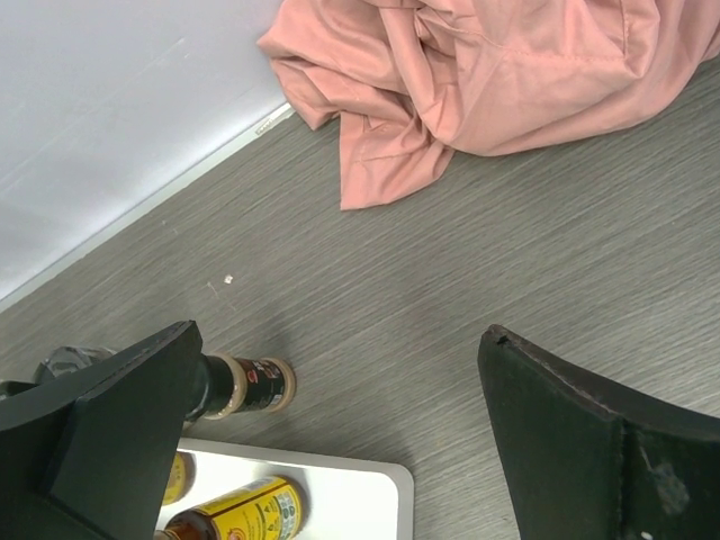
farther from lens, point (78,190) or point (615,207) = Point (78,190).
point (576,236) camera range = 0.318m.
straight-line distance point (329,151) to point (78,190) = 0.237m.
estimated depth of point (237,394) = 0.296m.
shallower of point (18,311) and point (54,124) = Point (54,124).
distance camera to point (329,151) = 0.399m.
